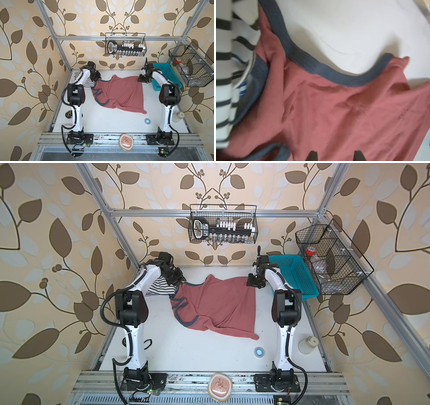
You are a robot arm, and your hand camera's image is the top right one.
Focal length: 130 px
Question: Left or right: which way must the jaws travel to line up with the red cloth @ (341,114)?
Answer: The red cloth @ (341,114)? right.

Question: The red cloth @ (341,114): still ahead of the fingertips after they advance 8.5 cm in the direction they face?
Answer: Yes.

